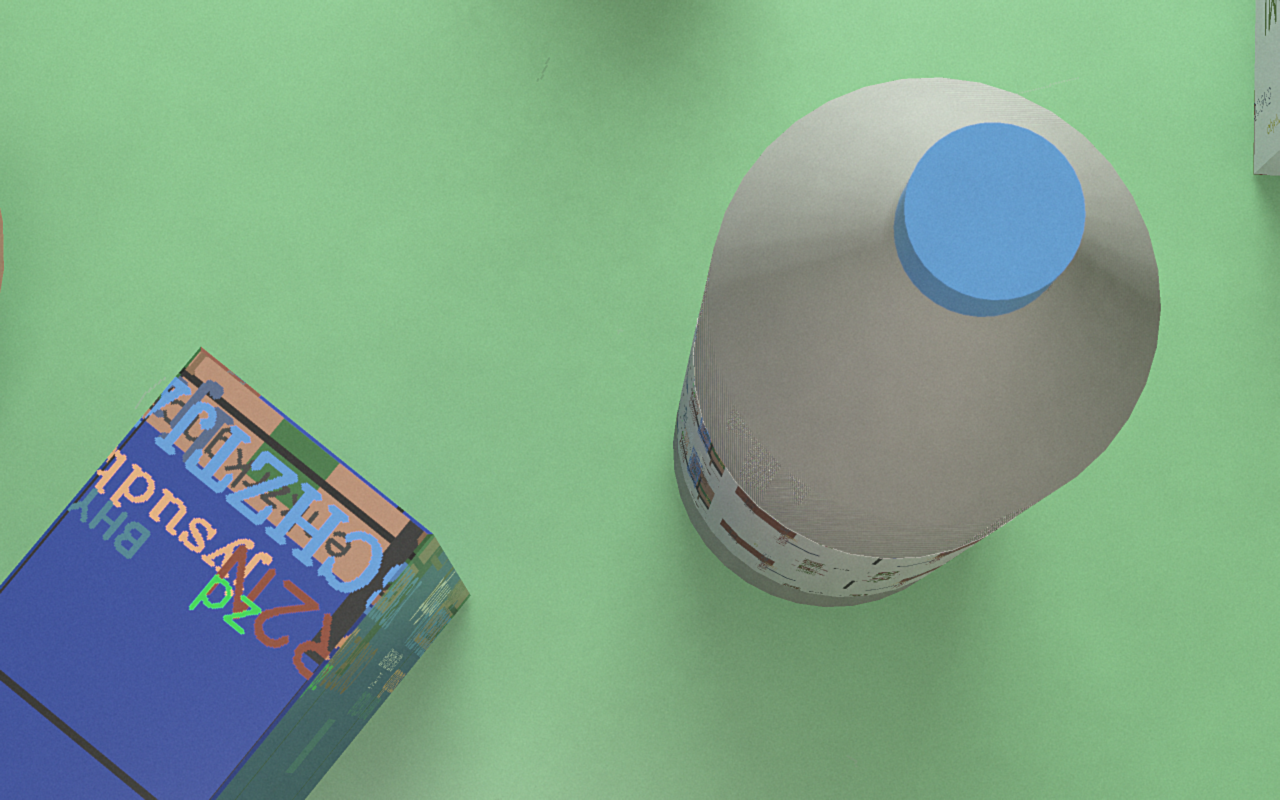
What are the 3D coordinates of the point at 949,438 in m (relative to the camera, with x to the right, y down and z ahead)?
(0.057, 0.007, 0.492)

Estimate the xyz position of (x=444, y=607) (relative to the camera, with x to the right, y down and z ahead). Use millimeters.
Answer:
(-51, 54, 701)

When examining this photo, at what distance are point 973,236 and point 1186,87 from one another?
34.6 cm

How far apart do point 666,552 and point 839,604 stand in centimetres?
5.0

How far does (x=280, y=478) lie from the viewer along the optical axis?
1.862ft

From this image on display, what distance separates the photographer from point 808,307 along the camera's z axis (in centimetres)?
49.0

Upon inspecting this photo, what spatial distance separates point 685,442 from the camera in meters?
0.671

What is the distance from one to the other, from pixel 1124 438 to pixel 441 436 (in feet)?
0.627

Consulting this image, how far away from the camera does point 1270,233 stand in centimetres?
76.2

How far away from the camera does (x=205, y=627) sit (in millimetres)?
563

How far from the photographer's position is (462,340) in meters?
0.754

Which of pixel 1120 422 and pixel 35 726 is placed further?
pixel 35 726

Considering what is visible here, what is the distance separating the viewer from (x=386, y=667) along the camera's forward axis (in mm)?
677

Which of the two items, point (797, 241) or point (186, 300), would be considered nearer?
point (797, 241)

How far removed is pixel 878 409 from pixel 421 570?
145 mm

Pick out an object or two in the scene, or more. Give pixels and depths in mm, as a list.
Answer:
- bottle [908,337]: 472 mm

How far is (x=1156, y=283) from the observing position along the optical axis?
520 millimetres

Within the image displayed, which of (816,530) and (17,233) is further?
(17,233)
